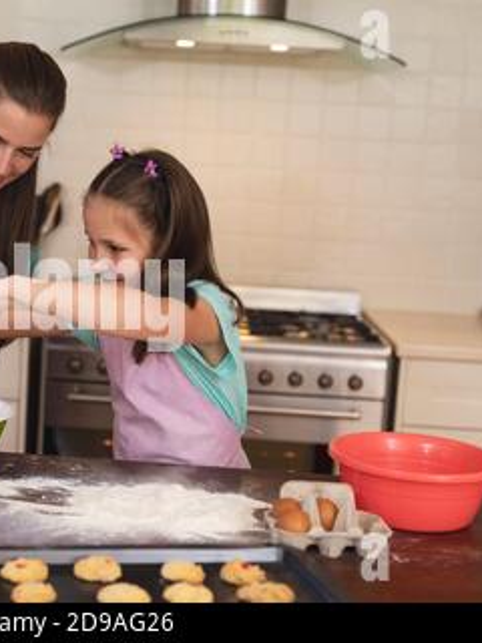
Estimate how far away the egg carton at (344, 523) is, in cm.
155.6
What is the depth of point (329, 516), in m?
1.564
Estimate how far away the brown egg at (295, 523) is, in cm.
154.3
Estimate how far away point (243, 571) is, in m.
1.405
